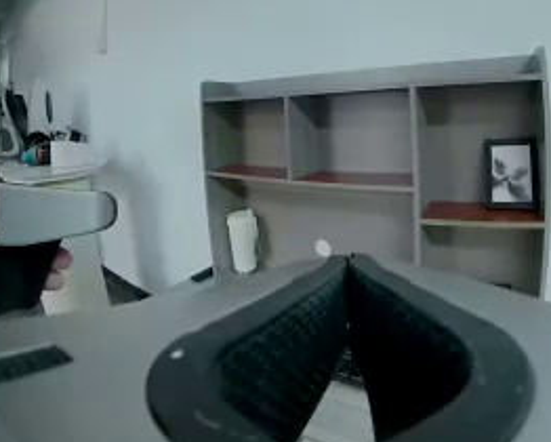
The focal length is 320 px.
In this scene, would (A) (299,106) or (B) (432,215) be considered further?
(A) (299,106)

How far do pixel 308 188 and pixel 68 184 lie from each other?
97.3 centimetres

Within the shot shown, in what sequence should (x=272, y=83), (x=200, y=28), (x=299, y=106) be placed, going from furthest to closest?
(x=200, y=28)
(x=272, y=83)
(x=299, y=106)

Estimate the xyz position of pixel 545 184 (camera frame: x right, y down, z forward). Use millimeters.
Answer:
(474, -29, 449)

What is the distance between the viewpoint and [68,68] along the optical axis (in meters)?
1.839

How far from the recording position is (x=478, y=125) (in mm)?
583

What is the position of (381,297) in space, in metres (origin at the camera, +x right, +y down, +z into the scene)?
(0.031, 0.025, 0.098)

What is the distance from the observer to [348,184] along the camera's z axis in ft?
2.293

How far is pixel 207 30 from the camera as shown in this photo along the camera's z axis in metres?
0.985

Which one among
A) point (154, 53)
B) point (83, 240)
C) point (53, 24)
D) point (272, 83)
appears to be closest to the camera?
point (272, 83)

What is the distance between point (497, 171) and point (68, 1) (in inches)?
105.33

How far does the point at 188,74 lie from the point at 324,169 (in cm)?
65.1

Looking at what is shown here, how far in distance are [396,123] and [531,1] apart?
429 mm

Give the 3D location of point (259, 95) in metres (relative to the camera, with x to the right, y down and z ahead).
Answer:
(-0.048, -0.311, 0.773)

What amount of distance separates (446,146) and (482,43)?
9.96 inches

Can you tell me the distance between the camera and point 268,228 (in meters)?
1.048

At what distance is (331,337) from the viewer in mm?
110

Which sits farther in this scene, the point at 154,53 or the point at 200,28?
the point at 154,53

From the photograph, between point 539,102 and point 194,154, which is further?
point 194,154

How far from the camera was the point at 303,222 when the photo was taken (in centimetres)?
95.3

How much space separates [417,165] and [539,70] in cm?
29.6

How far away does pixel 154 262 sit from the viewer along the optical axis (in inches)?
61.35

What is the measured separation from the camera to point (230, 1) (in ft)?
2.927
